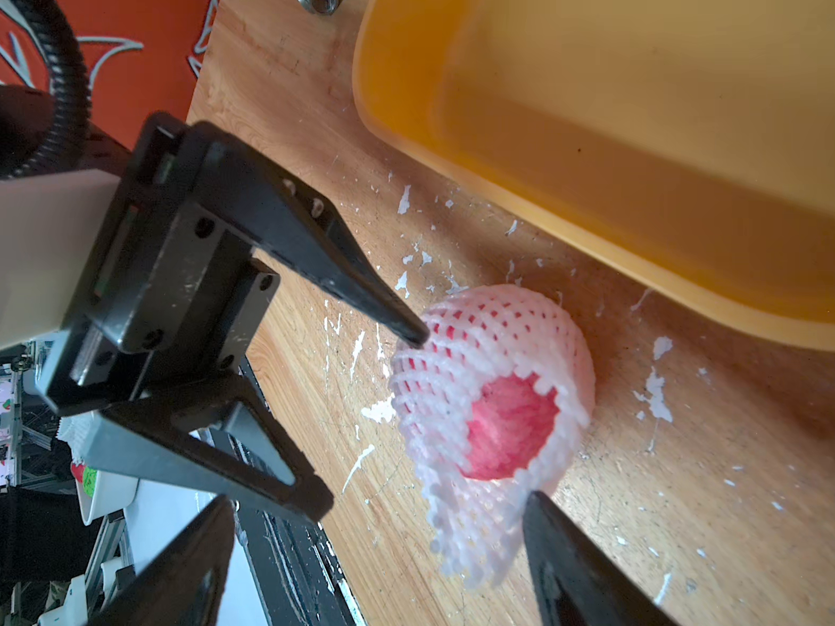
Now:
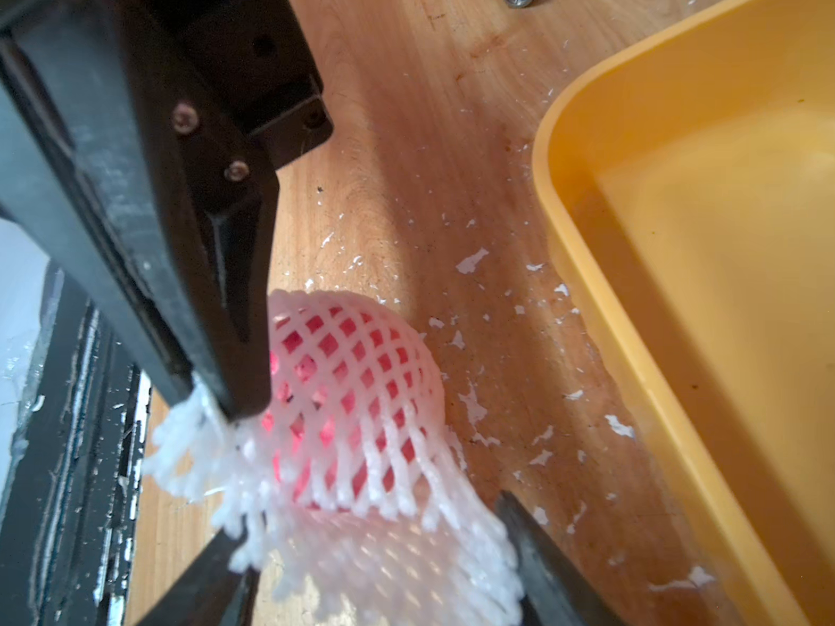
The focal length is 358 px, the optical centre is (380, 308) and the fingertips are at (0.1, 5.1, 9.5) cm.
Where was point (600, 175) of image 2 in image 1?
[445, 63]
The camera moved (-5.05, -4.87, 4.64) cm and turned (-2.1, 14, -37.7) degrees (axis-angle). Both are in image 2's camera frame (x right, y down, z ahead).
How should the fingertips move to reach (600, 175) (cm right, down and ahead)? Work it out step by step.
Match in image 1: (445, 63)
Lens distortion: small, but non-square pixels can throw off triangulation
Depth by eye ≈ 19.3 cm
Right of the camera ≈ 11.9 cm
Down from the camera ≈ -6.7 cm
Offset = (right, down, depth) − fingertips = (11.9, -6.7, 19.3) − (0.1, 5.1, 9.5) = (11.8, -11.8, 9.8) cm
Between the fingers? no
